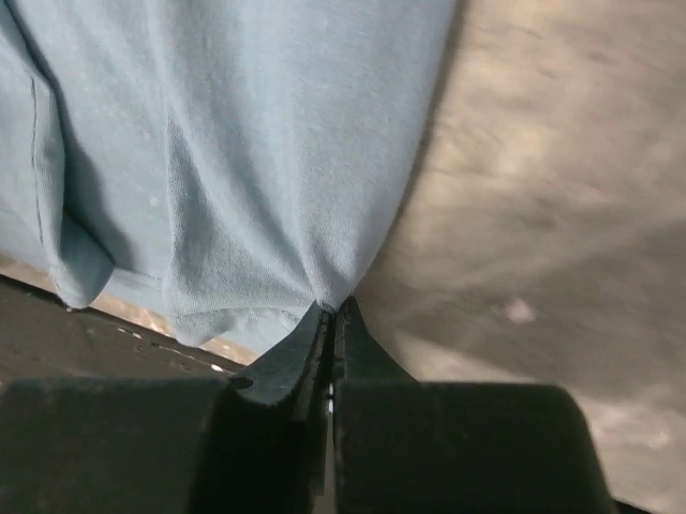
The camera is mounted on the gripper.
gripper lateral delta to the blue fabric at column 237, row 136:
1.2 inches to the left
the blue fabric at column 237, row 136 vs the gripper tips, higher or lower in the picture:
higher
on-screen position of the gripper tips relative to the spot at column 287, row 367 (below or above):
above
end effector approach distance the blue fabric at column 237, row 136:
1.2 inches
